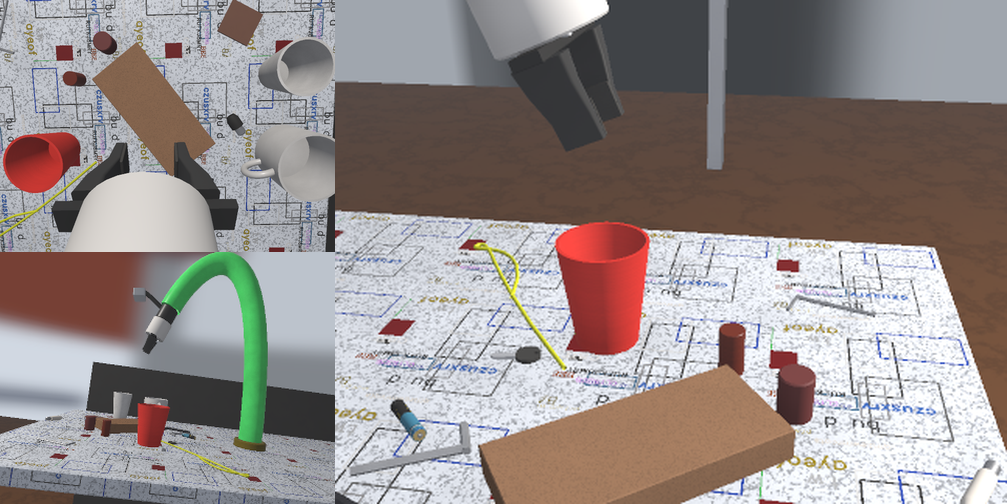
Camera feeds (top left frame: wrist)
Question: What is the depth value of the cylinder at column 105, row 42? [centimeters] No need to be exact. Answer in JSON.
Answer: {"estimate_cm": 35}

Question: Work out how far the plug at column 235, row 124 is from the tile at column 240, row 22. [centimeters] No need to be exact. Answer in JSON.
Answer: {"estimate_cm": 16}

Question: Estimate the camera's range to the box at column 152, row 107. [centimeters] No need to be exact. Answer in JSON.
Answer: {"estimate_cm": 37}

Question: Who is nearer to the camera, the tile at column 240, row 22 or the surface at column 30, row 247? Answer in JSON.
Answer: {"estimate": "tile at column 240, row 22"}

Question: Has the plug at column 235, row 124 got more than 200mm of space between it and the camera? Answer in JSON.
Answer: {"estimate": true}

